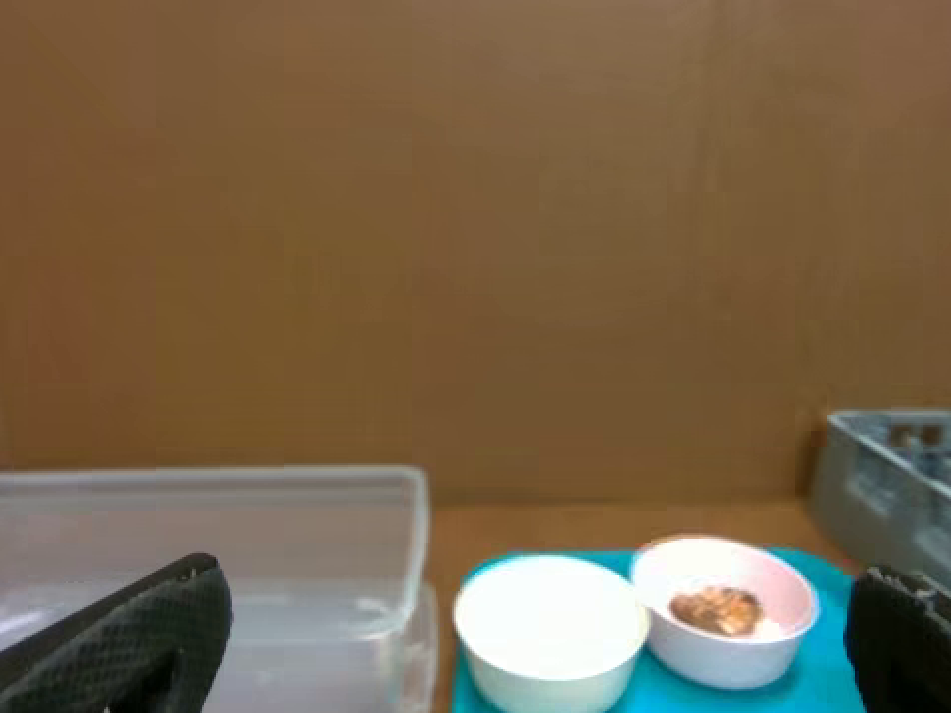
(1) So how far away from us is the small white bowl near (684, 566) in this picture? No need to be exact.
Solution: 48 centimetres
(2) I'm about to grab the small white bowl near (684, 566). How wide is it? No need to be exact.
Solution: 11 centimetres
